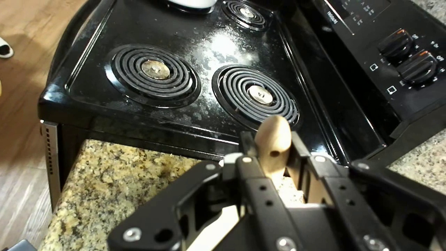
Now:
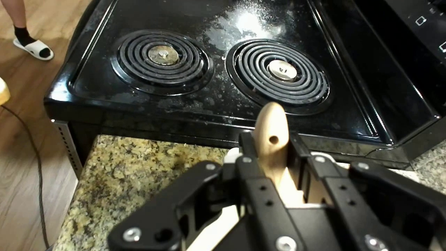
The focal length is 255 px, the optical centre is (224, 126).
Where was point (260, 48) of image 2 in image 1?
[242, 73]
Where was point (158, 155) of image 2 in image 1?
[145, 163]
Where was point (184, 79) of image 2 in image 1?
[175, 94]
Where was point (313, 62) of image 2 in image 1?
[285, 90]
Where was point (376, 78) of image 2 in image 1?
[337, 110]
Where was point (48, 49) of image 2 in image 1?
[7, 47]
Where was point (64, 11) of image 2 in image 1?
[30, 9]
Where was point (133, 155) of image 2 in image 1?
[121, 161]
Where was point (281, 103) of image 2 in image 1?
[259, 123]
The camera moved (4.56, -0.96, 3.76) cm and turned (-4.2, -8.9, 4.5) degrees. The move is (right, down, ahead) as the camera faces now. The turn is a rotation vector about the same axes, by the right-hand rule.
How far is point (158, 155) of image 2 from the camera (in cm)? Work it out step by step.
Same point in image 1: (145, 163)
Lens distortion: small
With the camera's turn undone = (145, 163) rotated by (4.2, 8.9, -4.5) degrees = (189, 147)
Disparity in x = 189 - 158 = 31 px
Pixels from centre = 189 - 224 = -35 px
Depth = (focal length * move right - pixels from centre * move ahead) / disparity = (255 * 4.56 - (-35) * 3.76) / 31 = (1162.8 - (-131.6)) / 31 = 1294.4 / 31 = 41.8 cm
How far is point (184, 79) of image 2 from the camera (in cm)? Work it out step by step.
Same point in image 1: (175, 94)
Lens distortion: small
With the camera's turn undone = (175, 94) rotated by (4.2, 8.9, -4.5) degrees = (212, 78)
Disparity in x = 212 - 184 = 28 px
Pixels from centre = 212 - 224 = -12 px
Depth = (focal length * move right - pixels from centre * move ahead) / disparity = (255 * 4.56 - (-12) * 3.76) / 28 = (1162.8 - (-45.12)) / 28 = 1207.92 / 28 = 43.1 cm
